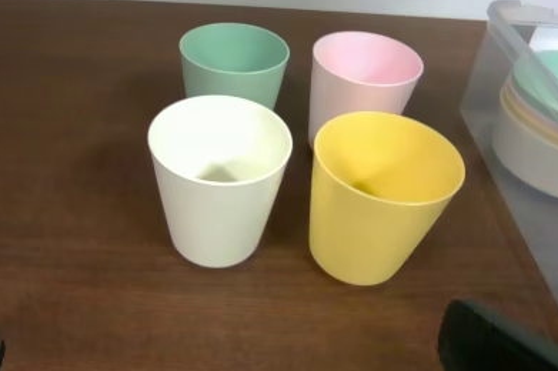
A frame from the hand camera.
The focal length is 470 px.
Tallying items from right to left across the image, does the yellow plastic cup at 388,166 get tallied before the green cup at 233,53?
yes
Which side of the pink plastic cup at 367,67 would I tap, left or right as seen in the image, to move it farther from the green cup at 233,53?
left
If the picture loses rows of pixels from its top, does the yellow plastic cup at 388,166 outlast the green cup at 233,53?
yes
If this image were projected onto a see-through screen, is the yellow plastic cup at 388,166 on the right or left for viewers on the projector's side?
right
